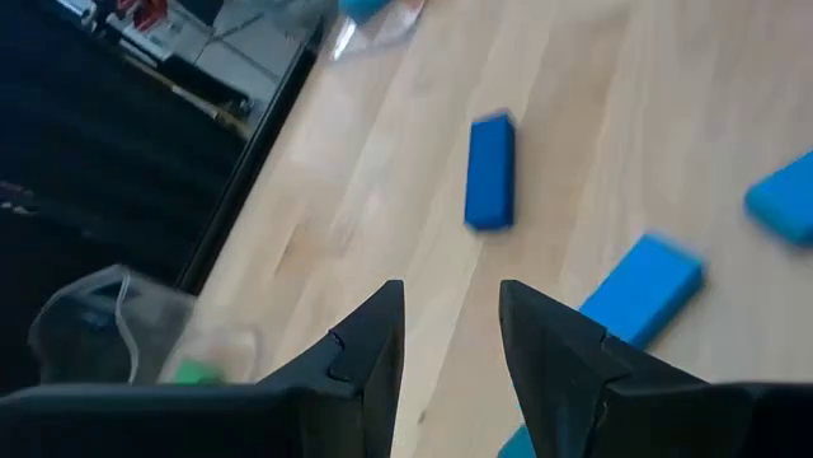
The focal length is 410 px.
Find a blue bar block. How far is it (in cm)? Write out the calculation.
Pixel: (489, 185)
Edge pixels: (467, 170), (514, 171)
Apparent size = sqrt((514 - 467)^2 + (171 - 170)^2) = 47 px
Physical size: about 2.7 cm
Distance from the camera = focal length * physical size / apparent size = 410 * 2.7 / 47 = 23.6 cm
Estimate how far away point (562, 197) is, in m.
0.218
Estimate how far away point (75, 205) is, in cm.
113.9
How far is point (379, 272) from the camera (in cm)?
27.5
